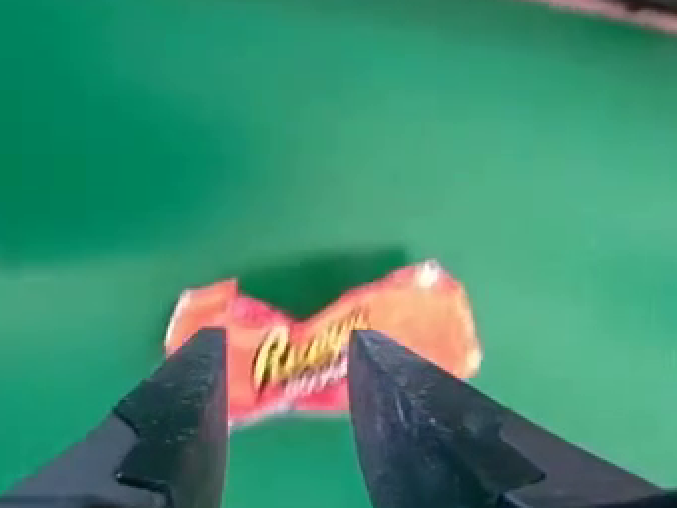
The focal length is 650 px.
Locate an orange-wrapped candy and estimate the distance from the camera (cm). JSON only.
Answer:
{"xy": [408, 323], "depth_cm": 16.5}

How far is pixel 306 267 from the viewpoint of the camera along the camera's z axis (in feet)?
0.55

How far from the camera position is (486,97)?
175 mm

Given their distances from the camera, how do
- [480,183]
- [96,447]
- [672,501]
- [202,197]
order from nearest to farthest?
[672,501]
[96,447]
[202,197]
[480,183]

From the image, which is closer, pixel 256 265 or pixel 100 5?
pixel 100 5

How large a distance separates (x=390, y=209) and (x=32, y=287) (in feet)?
0.30

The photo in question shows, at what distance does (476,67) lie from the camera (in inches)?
6.75

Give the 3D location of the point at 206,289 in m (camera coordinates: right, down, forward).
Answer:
(-0.033, 0.009, 0.157)

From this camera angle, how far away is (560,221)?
198mm

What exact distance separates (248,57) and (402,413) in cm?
9.5

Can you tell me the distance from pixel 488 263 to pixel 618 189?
46 millimetres

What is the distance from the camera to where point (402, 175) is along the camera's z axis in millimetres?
172

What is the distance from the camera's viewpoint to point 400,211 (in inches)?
6.87

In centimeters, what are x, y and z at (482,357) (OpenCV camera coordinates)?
(4.2, 3.0, 20.1)

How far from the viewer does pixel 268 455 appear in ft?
0.59

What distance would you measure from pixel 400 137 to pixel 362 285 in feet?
0.13

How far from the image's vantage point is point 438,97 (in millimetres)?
170

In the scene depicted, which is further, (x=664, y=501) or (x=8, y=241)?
(x=8, y=241)
